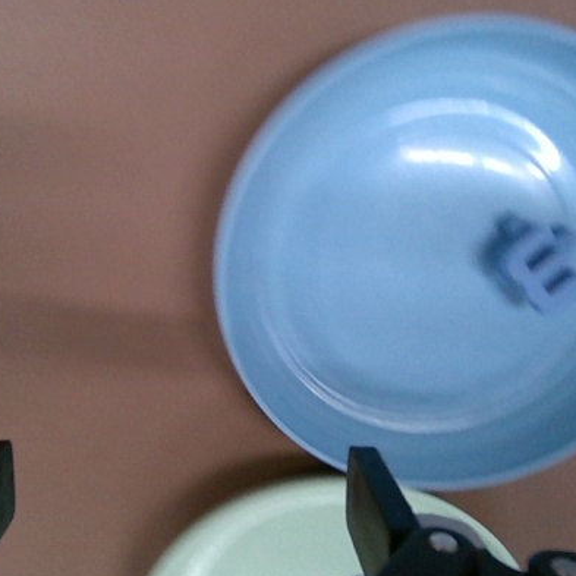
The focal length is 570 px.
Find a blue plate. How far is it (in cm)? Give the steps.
Position in the image: (359, 282)
Opposite edges: (447, 19), (447, 488)
Span in pixels = 488 - 19 = 469 px
Actual span ≈ 19.4 cm
Depth = focal length × actual span / span in pixels = 570 × 19.4 / 469 = 23.6 cm
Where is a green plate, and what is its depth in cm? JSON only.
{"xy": [299, 554], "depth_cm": 28.7}
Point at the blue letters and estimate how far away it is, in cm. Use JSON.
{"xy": [535, 264], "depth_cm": 24.4}
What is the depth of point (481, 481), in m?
0.245
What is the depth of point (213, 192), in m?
0.246
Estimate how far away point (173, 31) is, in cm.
23.0
